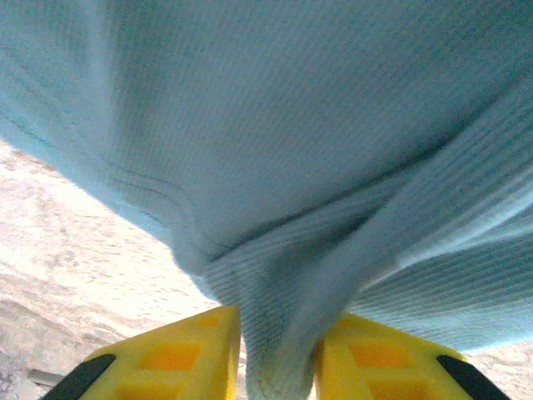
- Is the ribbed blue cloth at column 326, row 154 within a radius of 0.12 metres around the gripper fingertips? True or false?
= true
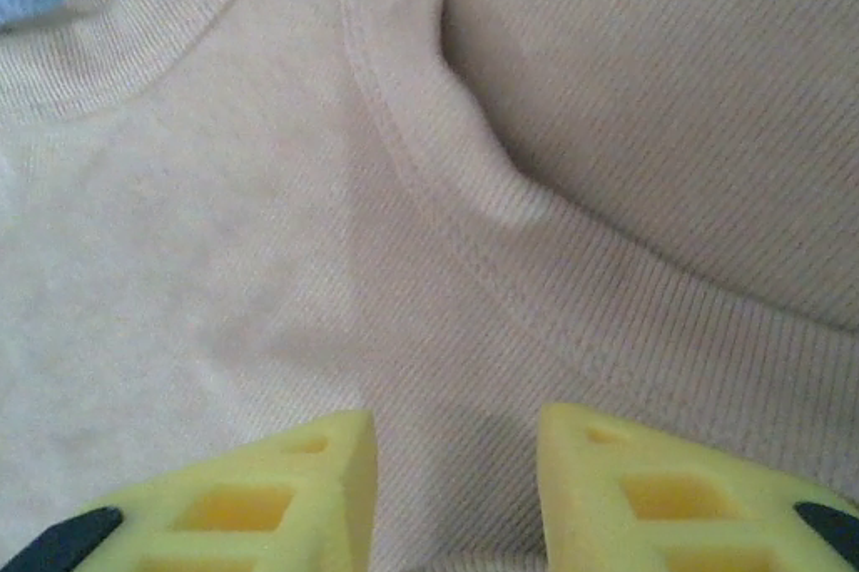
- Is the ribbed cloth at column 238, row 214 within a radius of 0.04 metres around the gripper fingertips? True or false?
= false
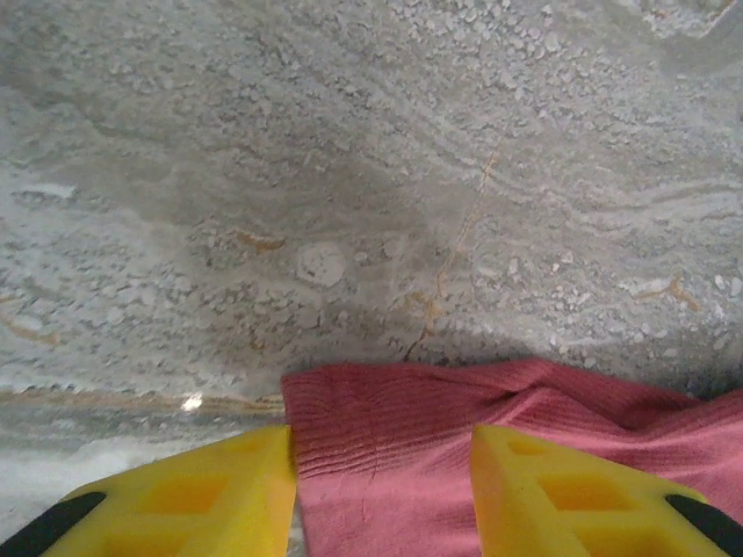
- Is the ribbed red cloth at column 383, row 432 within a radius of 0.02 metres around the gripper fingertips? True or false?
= true
